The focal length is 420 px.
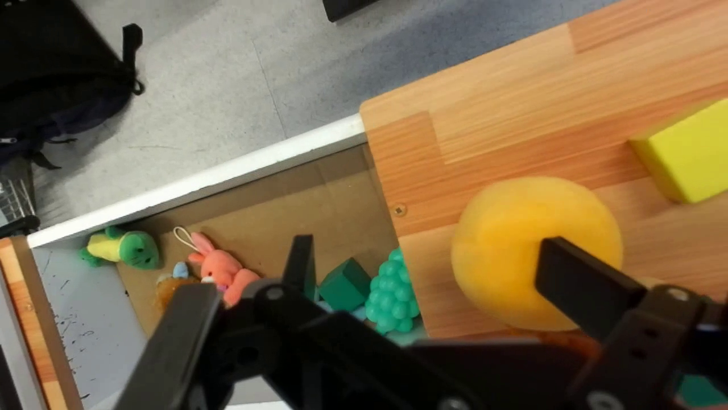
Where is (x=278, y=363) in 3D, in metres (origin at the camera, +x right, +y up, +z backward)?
(-0.021, -0.039, -0.103)

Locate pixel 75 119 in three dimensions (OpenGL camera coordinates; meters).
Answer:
(-0.642, 0.190, -0.933)

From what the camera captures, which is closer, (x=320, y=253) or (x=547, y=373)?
(x=547, y=373)

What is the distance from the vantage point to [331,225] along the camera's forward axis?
34.9 cm

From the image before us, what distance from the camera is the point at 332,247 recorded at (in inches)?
14.03

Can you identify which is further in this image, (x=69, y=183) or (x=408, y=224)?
(x=69, y=183)

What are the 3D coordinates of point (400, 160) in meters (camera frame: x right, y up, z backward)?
(0.020, 0.024, -0.224)

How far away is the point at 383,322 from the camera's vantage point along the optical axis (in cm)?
31.8

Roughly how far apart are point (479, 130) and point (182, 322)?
16.2 cm

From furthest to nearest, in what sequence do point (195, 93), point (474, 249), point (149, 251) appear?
1. point (195, 93)
2. point (149, 251)
3. point (474, 249)

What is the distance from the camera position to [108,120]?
3.376 feet

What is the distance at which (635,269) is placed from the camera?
0.635 ft

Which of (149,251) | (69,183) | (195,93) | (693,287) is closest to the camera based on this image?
(693,287)

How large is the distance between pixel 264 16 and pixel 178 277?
643mm

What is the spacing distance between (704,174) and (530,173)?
0.217 feet

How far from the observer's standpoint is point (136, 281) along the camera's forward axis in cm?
42.3

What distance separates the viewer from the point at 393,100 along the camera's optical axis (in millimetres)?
220

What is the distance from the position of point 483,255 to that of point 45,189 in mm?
1341

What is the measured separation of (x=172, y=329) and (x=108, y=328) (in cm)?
38.6

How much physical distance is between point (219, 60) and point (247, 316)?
0.91 metres

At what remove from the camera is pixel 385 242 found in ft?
1.12

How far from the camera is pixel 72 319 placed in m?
0.38

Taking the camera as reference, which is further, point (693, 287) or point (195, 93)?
point (195, 93)
